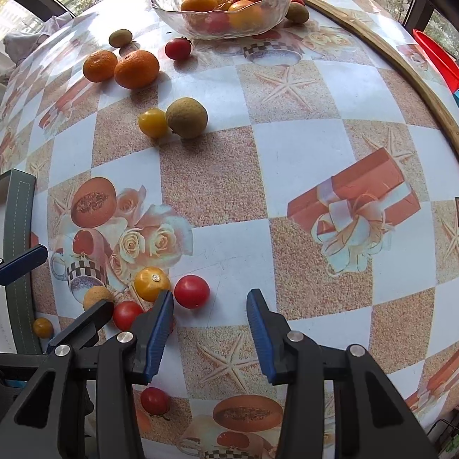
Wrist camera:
Q: Suppose the picture is drawn on a screen starting at its bottom row. Which shows up first, the tan fruit seen at <185, 115> or the red tomato seen at <191, 292>?
A: The red tomato.
Q: If the yellow tomato seen at <150, 281> were pushed a little toward the right edge of the frame, would it get farther from the centre?
A: No.
